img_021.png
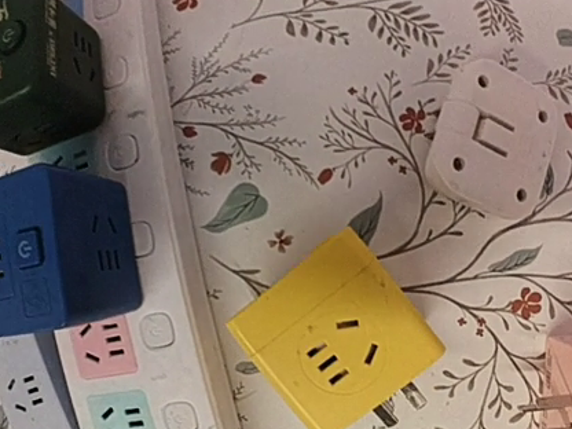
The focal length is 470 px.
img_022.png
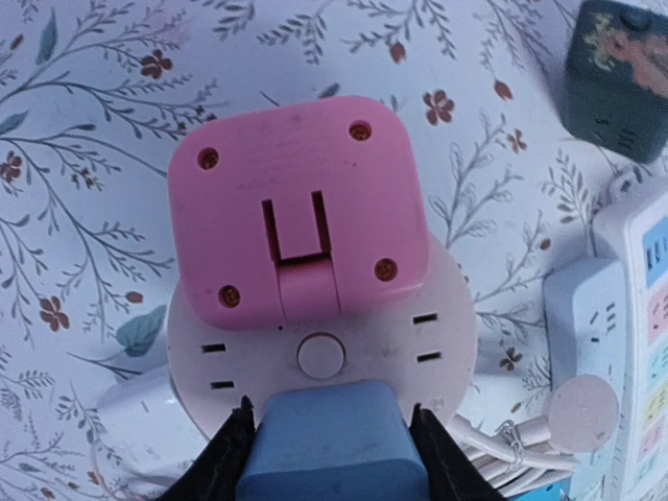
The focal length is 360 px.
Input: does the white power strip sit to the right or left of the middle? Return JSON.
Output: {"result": "right"}
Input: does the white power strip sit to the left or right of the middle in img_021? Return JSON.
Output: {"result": "left"}
